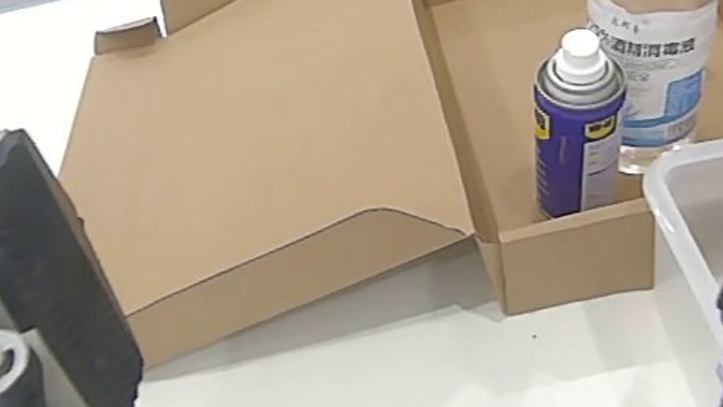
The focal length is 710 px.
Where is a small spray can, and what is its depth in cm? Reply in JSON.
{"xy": [582, 85], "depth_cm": 32.8}
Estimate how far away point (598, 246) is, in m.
0.330
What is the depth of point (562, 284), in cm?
35.0
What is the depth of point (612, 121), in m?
0.338
